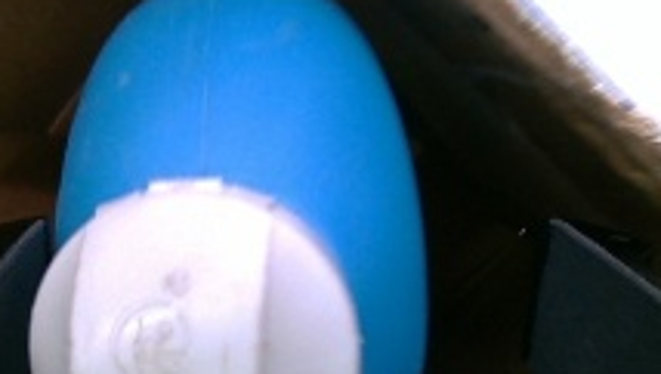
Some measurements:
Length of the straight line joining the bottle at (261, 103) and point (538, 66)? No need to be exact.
4cm
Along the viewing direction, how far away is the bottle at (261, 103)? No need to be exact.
9cm
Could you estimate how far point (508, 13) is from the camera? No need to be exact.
9cm
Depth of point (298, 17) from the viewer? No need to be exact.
11cm
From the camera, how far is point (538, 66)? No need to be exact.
9cm
